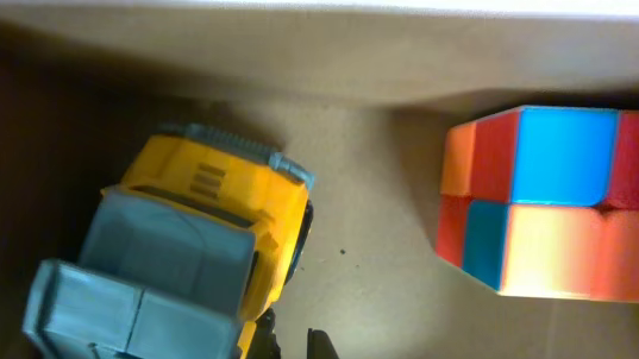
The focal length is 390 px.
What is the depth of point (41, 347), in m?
0.089
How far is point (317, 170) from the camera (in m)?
0.154
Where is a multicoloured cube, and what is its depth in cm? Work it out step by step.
Position in the image: (553, 209)
Endpoints: (549, 296), (558, 107)
Apparent size = sqrt((558 - 549)**2 + (296 - 107)**2) = 189 px
Real size ~ 5.0 cm
Distance from the camera = focal length * real size / apparent size = 390 * 5.0 / 189 = 10.3 cm
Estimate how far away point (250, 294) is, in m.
0.102
